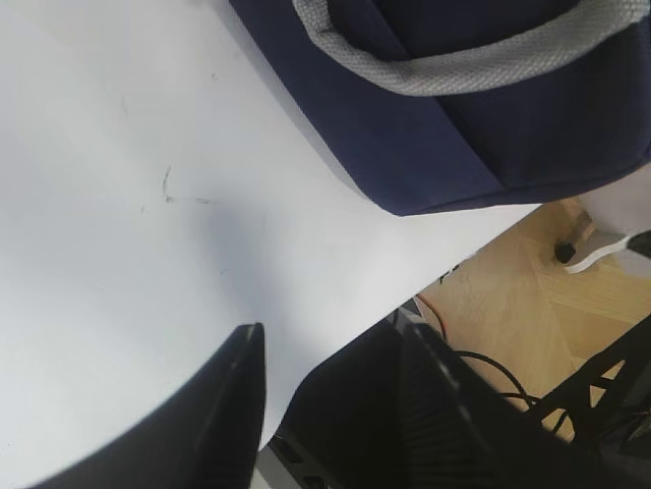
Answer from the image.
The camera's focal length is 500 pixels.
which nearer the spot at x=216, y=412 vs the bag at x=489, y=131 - the spot at x=216, y=412
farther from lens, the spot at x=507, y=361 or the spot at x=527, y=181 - the spot at x=507, y=361
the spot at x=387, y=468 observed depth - 27.8 inches
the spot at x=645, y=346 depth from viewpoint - 20.1 inches
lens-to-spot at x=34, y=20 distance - 11.1 inches
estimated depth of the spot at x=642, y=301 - 59.3 inches
